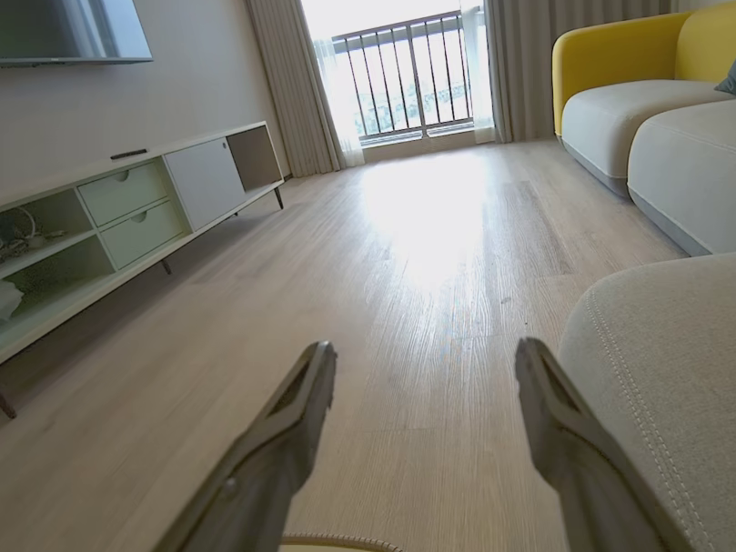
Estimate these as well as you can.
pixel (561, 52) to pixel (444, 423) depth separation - 1.50 metres
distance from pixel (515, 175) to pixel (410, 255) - 1.04 metres
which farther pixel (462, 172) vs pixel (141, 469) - Pixel (462, 172)
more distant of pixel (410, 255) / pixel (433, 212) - Pixel (433, 212)
